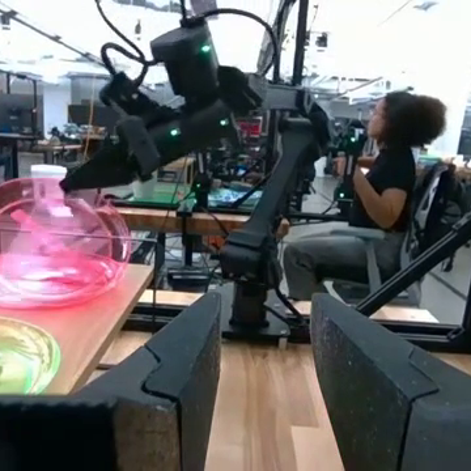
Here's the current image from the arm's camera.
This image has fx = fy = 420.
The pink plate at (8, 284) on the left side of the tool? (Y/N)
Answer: Y.
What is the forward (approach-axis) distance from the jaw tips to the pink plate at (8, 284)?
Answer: ~28.0 centimeters.
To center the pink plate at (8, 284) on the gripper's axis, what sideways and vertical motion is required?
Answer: 23.4 centimeters left, 13.0 centimeters down.
